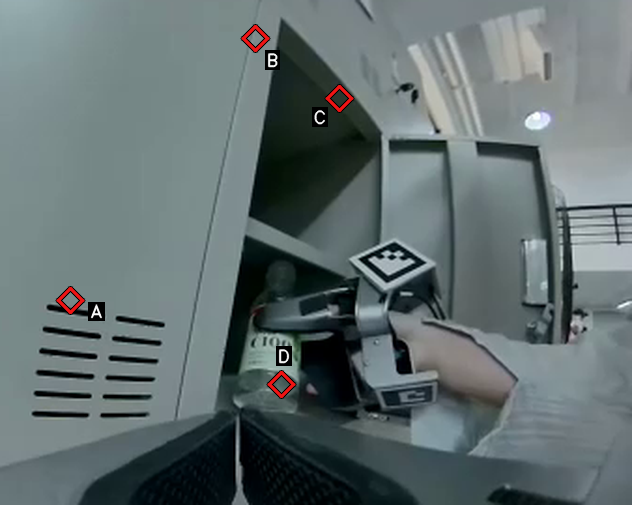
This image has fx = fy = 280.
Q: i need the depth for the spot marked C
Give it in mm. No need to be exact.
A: 376 mm
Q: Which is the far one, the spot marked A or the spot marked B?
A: the spot marked B
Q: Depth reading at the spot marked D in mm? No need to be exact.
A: 254 mm
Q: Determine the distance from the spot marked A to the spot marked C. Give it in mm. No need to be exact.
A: 392 mm
